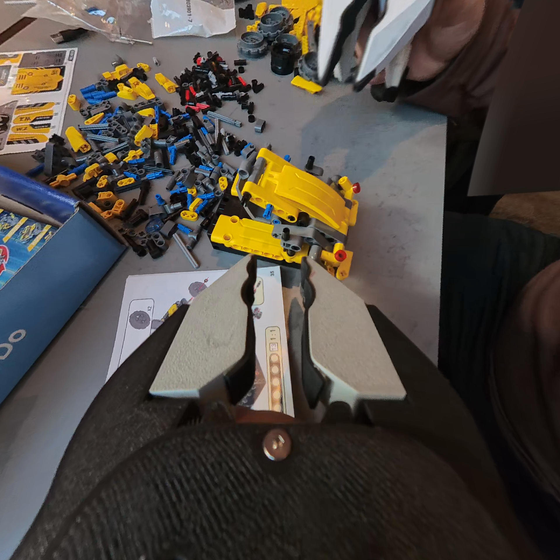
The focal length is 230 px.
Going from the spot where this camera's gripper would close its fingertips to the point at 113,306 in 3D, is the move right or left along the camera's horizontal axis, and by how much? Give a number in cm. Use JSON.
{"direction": "left", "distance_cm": 13.0}

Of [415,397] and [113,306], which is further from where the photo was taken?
[113,306]

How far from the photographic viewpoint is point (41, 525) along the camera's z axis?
42 millimetres

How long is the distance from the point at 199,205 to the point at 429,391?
0.711 ft

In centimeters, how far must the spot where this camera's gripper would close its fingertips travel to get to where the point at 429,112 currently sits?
29.3

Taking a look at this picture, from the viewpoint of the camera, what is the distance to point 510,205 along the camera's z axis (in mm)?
1103

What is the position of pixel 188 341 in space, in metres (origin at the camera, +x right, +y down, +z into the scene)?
(-0.031, 0.021, 0.078)

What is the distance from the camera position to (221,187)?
0.749ft

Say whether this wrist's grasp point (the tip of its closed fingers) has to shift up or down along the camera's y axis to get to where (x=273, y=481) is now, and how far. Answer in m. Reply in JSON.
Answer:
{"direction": "down", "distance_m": 0.053}

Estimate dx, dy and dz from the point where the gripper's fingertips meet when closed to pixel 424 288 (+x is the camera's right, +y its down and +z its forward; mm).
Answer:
(122, 22, 46)

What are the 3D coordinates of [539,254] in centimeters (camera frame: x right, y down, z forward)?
(34.8, -3.5, 31.5)

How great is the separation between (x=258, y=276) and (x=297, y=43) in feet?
1.08

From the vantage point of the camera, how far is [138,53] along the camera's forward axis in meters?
0.31

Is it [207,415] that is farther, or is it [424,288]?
[424,288]

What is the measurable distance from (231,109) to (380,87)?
0.17m

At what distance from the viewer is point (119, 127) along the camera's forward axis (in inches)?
9.88

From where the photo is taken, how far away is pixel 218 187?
0.23 m

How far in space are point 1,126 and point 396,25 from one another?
15.34 inches

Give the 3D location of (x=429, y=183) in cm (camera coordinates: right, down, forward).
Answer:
(15.4, -9.9, 24.1)

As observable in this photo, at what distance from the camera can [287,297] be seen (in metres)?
0.19

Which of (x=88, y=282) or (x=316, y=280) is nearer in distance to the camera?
(x=316, y=280)

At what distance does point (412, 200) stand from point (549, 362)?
7.79 inches

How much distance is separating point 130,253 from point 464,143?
2.736 ft

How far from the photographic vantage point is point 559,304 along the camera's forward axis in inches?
9.13

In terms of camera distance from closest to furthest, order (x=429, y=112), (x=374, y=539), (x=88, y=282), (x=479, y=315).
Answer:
(x=374, y=539) < (x=88, y=282) < (x=429, y=112) < (x=479, y=315)

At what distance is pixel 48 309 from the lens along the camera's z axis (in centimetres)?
15.9

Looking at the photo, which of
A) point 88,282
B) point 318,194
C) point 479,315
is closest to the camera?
point 318,194
